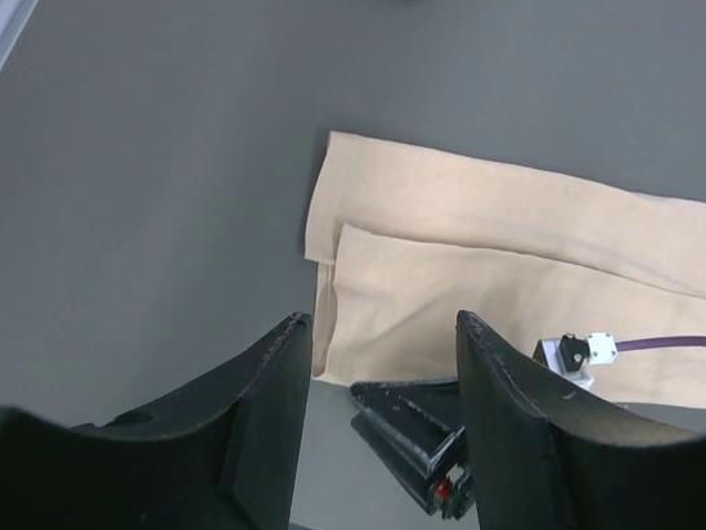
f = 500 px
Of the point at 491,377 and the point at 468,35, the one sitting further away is the point at 468,35.
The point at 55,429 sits 4.3 cm from the camera.
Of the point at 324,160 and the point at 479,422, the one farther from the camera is the point at 324,160.
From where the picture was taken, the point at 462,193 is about 43.2 cm away.
